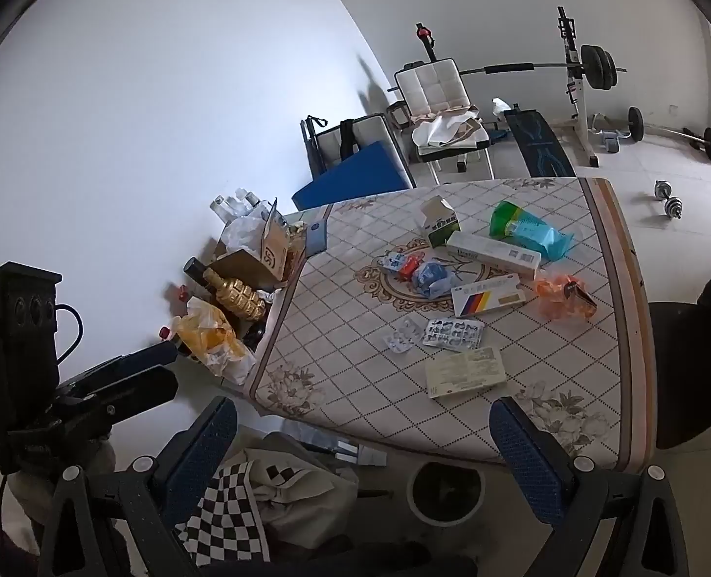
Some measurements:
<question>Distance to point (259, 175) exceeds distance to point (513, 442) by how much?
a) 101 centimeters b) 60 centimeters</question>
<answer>a) 101 centimeters</answer>
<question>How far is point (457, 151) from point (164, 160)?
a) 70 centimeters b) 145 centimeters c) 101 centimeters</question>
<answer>b) 145 centimeters</answer>
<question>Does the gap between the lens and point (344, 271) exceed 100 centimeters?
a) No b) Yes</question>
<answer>a) No</answer>
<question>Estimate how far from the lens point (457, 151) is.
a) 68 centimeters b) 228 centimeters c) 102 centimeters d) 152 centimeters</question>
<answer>d) 152 centimeters</answer>
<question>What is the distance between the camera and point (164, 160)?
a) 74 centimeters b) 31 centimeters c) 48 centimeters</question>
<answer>a) 74 centimeters</answer>
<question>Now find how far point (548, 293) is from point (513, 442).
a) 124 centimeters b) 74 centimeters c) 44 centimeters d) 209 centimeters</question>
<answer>c) 44 centimeters</answer>
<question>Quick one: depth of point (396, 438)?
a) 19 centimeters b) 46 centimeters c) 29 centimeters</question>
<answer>b) 46 centimeters</answer>
